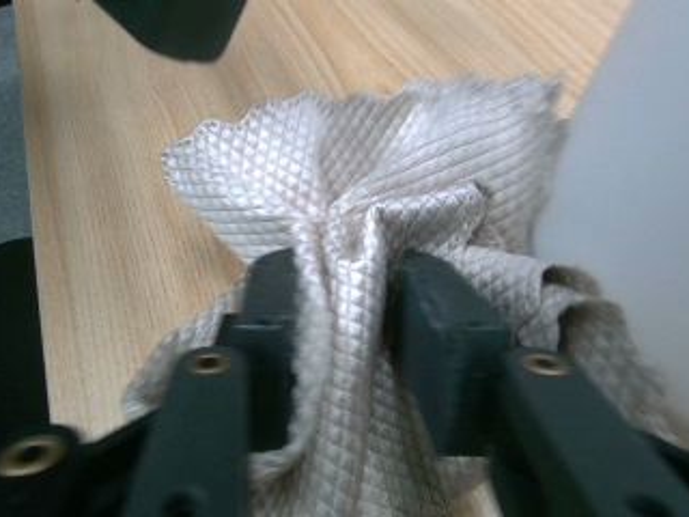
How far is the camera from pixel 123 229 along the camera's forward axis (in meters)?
0.144

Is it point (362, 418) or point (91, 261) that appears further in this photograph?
point (91, 261)

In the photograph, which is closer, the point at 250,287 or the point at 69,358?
the point at 250,287

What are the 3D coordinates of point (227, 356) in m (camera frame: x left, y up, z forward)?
(0.016, -0.014, 0.064)

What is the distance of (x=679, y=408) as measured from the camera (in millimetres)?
111

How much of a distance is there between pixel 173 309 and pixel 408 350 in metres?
0.073

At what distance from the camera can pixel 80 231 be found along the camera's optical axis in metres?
0.144

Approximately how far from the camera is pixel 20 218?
0.966m

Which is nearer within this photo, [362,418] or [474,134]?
[362,418]

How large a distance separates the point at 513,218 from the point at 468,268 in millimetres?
16

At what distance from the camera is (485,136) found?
0.102 meters

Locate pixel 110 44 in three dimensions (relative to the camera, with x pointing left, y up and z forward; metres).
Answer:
(0.103, 0.094, 0.197)

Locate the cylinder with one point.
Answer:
[670,216]

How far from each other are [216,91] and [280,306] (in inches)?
5.13

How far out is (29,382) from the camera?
0.561 ft

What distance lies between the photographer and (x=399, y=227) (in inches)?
3.68

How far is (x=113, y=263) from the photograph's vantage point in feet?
0.450

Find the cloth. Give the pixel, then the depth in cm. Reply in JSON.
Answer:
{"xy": [358, 162], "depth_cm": 10.7}

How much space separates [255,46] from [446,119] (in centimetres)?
11.8
